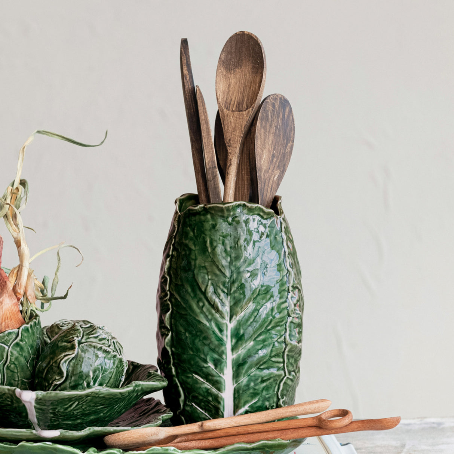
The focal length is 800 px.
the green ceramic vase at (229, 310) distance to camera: 90.3 cm
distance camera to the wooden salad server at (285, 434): 85.1 cm
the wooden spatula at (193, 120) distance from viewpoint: 97.1 cm
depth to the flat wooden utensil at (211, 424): 86.3 cm
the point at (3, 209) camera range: 88.7 cm
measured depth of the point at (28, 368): 86.4 cm
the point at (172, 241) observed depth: 94.7 cm
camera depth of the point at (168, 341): 93.3 cm
